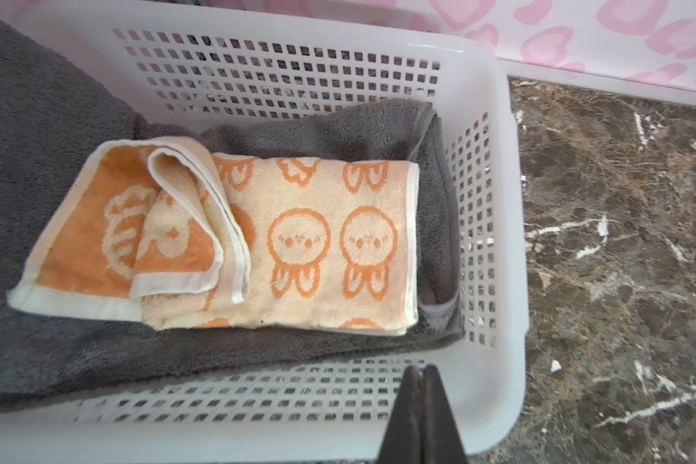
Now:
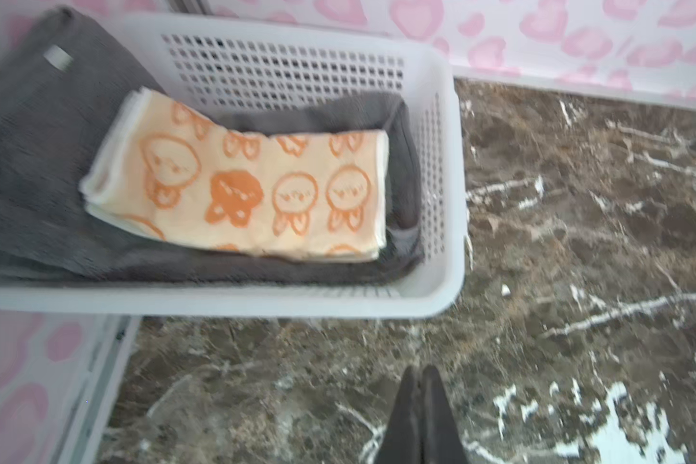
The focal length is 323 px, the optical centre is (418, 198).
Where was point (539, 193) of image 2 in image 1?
[602, 239]
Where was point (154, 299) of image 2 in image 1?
[109, 450]
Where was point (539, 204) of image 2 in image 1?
[601, 254]
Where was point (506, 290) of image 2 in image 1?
[556, 366]
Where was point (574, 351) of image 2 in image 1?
[635, 446]
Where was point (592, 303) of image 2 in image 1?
[660, 384]
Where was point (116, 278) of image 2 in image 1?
[67, 391]
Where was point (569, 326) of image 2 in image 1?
[630, 414]
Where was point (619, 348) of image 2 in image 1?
[689, 442]
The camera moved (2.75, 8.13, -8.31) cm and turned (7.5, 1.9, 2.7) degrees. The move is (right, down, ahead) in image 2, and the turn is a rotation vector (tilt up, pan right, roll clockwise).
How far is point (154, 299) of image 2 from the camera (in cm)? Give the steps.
Match in image 1: (109, 450)
Lens distortion: small, but non-square pixels can throw off triangulation
Estimated depth: about 22.3 cm
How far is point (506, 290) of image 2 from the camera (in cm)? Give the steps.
Match in image 1: (556, 366)
Lens distortion: small, but non-square pixels can throw off triangulation
Estimated depth: about 36.8 cm
